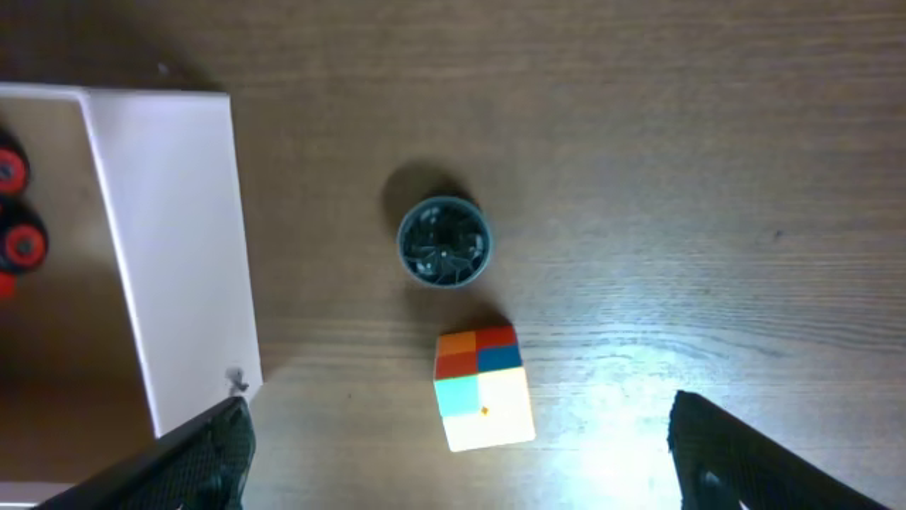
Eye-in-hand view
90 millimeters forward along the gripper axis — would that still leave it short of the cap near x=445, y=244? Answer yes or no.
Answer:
yes
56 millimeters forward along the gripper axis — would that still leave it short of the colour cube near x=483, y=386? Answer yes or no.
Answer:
yes
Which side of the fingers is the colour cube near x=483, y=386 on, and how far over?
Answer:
right: 0.7 inches
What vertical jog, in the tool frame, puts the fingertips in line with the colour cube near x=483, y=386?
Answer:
down: 3.9 inches
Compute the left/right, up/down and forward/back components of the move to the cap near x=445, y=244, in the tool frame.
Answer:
left: 0.1 inches / down: 1.1 inches / forward: 6.3 inches
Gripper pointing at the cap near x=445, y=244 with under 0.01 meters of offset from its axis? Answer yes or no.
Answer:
no
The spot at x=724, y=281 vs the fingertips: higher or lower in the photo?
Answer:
higher
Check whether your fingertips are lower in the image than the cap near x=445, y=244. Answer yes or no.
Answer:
yes
